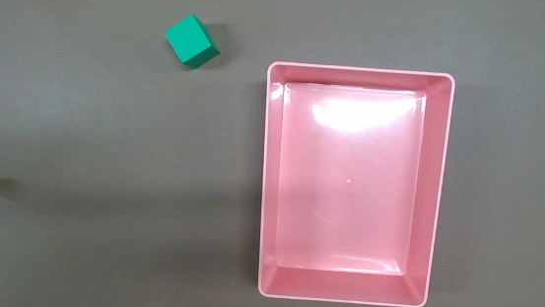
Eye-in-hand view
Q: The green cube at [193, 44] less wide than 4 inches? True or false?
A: True.
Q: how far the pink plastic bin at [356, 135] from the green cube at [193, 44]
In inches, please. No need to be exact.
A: 11
